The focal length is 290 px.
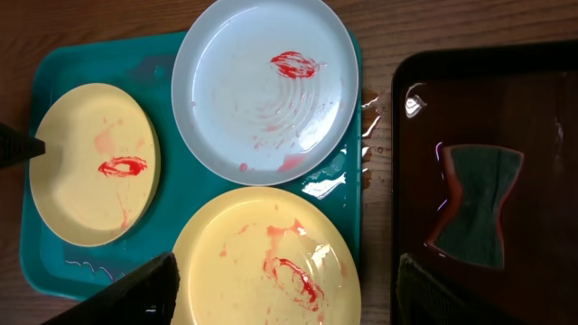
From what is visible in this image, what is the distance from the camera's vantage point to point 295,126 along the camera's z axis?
281mm

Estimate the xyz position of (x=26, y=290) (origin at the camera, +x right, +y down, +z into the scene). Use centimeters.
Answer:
(-33.6, 16.7, 37.6)

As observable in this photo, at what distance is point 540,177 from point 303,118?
0.200 meters

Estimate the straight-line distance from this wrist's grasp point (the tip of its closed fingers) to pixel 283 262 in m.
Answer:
0.188

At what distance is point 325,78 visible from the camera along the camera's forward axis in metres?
0.271

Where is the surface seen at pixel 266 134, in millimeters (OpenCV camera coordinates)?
(-19, -27, 290)

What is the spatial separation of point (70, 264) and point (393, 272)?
1.236 feet

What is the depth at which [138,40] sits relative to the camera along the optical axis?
1.118ft

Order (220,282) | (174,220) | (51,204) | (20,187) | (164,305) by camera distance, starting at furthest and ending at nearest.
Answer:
(20,187) > (51,204) > (174,220) > (220,282) > (164,305)

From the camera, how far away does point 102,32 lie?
0.374 m

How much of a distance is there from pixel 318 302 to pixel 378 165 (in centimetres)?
13.4

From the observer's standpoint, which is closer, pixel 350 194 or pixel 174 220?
pixel 350 194

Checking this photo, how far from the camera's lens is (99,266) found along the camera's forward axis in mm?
347

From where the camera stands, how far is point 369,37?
27.9cm

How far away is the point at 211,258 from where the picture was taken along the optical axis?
11.55 inches

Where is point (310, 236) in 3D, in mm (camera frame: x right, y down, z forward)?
(22, 69, 268)

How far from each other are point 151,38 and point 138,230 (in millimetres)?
222

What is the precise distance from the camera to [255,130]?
0.294 m

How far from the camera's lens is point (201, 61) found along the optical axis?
305 millimetres

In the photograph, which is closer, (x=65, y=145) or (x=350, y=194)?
(x=350, y=194)

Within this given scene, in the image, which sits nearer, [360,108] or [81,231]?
[360,108]

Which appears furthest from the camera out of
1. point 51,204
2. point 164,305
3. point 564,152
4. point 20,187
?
point 20,187

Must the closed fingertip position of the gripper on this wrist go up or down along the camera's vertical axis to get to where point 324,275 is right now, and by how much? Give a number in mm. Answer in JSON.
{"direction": "down", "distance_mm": 67}

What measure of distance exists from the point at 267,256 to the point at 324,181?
89 millimetres

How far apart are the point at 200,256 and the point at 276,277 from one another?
8.1 cm

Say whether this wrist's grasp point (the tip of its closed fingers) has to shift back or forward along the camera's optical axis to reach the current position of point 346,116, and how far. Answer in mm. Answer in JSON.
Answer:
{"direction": "forward", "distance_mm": 161}

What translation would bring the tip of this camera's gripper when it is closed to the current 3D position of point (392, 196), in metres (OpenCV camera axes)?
(0.084, -0.007, 0.136)
